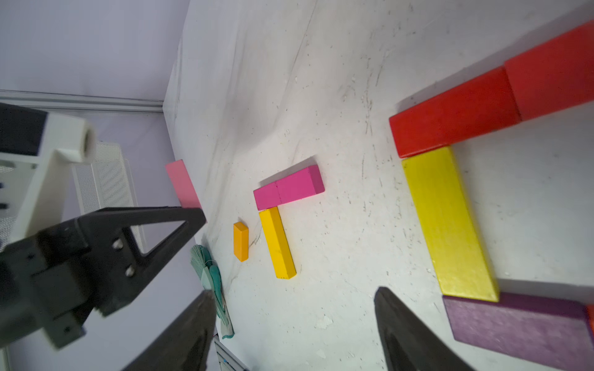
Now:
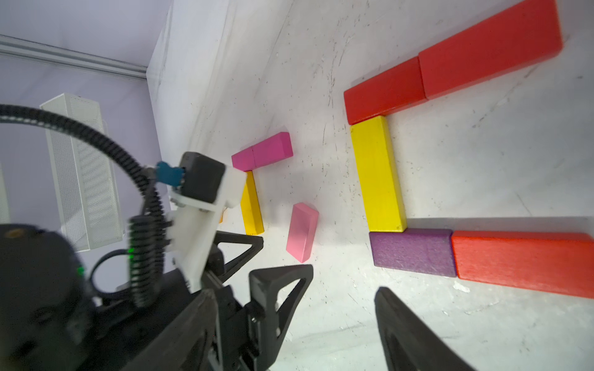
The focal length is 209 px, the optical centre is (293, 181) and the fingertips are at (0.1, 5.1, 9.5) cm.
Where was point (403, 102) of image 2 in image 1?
[484, 125]
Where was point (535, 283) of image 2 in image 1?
out of view
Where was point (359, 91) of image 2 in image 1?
[413, 114]
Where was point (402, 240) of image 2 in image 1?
[499, 311]
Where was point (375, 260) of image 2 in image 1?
[455, 332]
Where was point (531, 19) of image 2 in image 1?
out of view
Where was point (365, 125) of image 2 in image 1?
[425, 156]
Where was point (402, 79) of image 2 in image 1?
[480, 97]
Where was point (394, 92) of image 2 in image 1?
[469, 113]
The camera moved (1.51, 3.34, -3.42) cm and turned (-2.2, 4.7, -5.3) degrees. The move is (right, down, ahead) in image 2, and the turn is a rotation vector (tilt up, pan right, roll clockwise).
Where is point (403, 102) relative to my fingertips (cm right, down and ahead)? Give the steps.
Same point in image 1: (484, 125)
Lens distortion: small
Corrected for the turn = (484, 125) rotated by (2.2, -4.7, 5.3) degrees = (461, 137)
Parallax in x = 461 - 403 = 58 px
Pixels from centre = 461 - 293 = 168 px
Depth = (focal length · move right - pixels from centre · move ahead) / parallax = (209 · 1.51 - 168 · (-3.42)) / 58 = (315.59 - (-574.56)) / 58 = 890.15 / 58 = 15.3 cm
Right of the camera ≈ 8.0 cm
Down from the camera ≈ -5.5 cm
Offset = (right, down, depth) - fingertips = (8.0, -5.5, 15.3) - (0.1, 5.1, 9.5) = (7.9, -10.6, 5.8) cm
Is that point where the fingertips would close? no
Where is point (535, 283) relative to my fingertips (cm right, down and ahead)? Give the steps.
Same point in image 1: out of view, so can't triangulate
Depth ≈ 12.1 cm
Right of the camera ≈ 14.1 cm
Down from the camera ≈ 5.6 cm
Offset = (right, down, depth) - fingertips = (14.1, 5.6, 12.1) - (0.1, 5.1, 9.5) = (14.0, 0.5, 2.6) cm
Is that point where the fingertips would close? no
